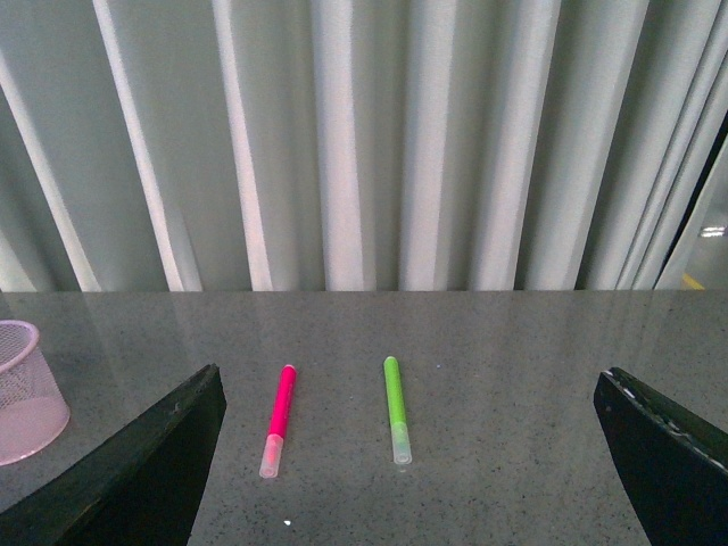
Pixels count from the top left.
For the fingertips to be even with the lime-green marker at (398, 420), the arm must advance 23 centimeters.
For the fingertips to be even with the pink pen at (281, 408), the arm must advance 25 centimeters.
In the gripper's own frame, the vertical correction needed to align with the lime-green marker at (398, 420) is 26 centimeters down.
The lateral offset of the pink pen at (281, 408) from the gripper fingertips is 9 centimeters left.
